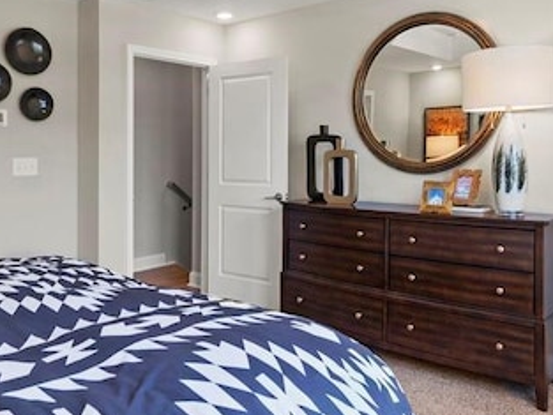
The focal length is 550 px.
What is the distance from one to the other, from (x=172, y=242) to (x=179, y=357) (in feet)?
16.2

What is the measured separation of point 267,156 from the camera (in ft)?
13.1

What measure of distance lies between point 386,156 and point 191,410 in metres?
2.84

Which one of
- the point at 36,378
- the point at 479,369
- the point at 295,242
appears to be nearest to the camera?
the point at 36,378

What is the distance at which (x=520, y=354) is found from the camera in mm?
2804

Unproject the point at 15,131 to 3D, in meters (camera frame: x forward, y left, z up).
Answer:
(3.58, 1.75, 0.51)

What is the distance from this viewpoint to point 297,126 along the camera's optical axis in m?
4.17

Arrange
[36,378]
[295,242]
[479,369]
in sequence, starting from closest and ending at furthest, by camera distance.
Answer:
[36,378]
[479,369]
[295,242]

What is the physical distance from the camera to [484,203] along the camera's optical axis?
331cm

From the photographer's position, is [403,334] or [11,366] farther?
[403,334]

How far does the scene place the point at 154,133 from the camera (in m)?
5.91

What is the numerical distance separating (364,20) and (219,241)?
6.49 feet

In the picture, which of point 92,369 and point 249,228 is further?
point 249,228

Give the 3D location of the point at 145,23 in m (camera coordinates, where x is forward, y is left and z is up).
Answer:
(3.97, 0.98, 1.37)

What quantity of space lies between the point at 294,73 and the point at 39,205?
2.07 m

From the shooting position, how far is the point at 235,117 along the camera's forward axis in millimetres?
4183

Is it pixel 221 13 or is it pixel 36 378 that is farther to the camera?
pixel 221 13

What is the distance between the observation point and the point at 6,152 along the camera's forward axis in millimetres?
3541

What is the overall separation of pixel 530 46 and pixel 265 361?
7.59 ft

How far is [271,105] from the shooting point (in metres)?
3.96

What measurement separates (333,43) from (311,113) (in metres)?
0.53

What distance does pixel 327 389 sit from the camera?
4.21 feet

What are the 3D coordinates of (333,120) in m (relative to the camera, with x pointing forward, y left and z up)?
(3.96, -0.40, 0.63)
